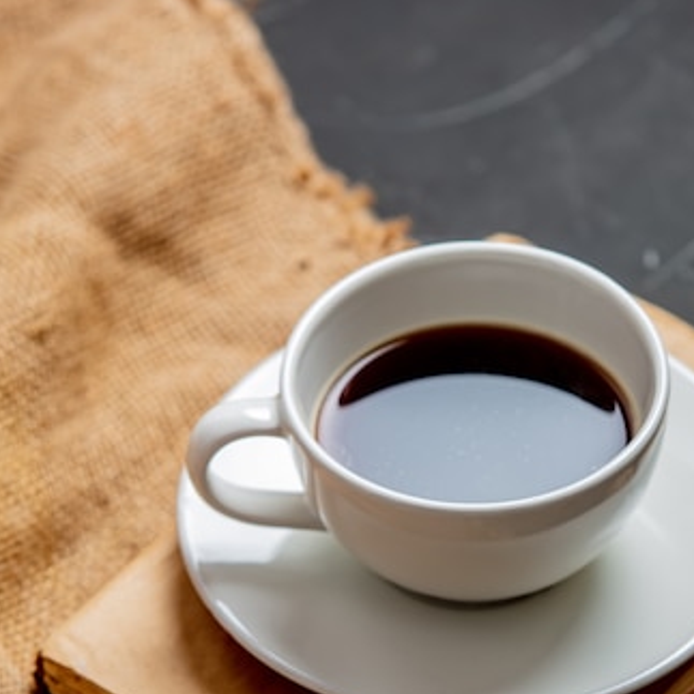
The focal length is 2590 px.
Query: I'd like the distance from the camera to the white saucer. I need it in centimetres.
Result: about 65 cm
Query: i need the depth for point (316, 271)
I need it in centimetres.
Result: about 79 cm
Query: Report the point-to-point distance between the white coffee cup at (428, 521) and the white saucer at (503, 639). I need it in centimetres.
Result: about 5 cm
Query: How far is point (377, 662) away from the cup rim at (482, 254), in centimetres?
Result: about 11 cm
Query: I'd like the distance from the camera to the white coffee cup. I need it in centimetres.
Result: about 62 cm
